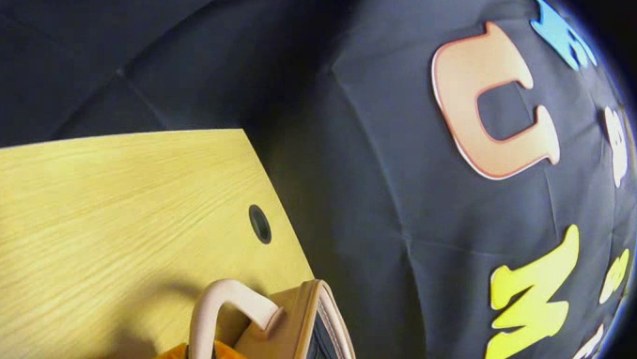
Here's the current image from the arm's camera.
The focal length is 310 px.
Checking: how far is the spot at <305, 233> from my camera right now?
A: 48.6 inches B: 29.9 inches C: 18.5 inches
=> C
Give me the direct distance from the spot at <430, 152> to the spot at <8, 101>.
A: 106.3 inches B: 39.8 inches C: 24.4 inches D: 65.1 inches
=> C
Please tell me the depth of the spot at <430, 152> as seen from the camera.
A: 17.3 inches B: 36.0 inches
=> A
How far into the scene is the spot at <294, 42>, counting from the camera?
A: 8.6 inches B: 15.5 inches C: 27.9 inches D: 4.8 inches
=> B
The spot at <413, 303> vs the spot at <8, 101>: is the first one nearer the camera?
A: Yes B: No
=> B
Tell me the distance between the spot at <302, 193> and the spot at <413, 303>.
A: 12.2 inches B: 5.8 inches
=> A
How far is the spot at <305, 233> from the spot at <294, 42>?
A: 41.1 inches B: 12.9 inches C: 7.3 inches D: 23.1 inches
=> B
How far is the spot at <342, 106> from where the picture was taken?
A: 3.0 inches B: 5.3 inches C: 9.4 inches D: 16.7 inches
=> D
